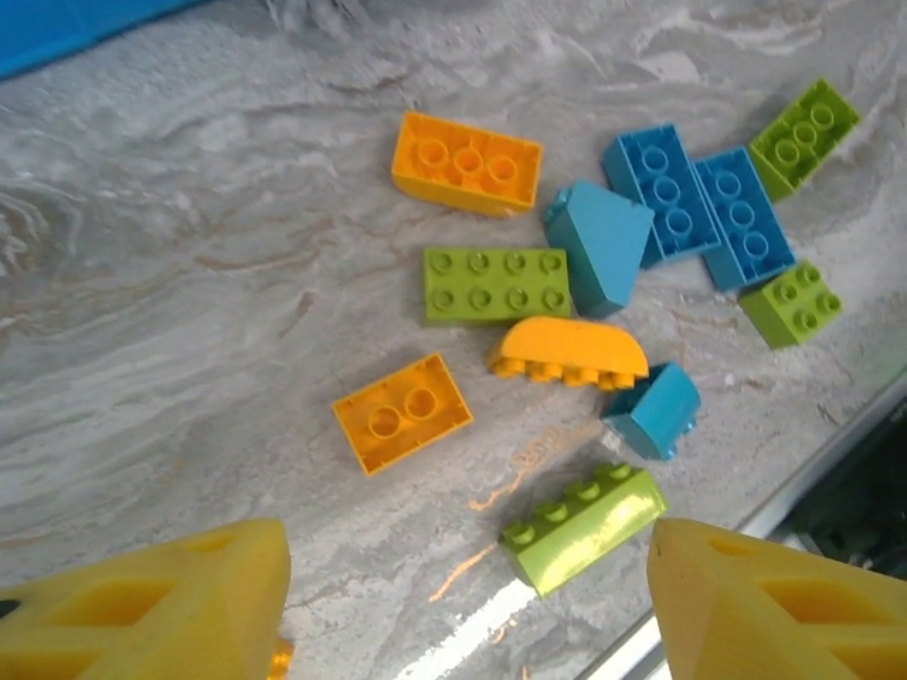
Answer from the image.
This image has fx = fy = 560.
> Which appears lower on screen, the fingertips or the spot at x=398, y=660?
In the photo, the spot at x=398, y=660 appears lower than the fingertips.
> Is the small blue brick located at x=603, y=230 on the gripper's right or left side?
For alignment with the small blue brick located at x=603, y=230, the direction of travel is right.
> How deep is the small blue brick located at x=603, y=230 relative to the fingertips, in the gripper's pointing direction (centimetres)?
The small blue brick located at x=603, y=230 lies ahead of the gripper tips, along the gripper axis, by 17 cm.
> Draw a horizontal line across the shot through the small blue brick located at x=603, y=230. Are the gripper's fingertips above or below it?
In the shot, the gripper's fingertips are below the small blue brick located at x=603, y=230.
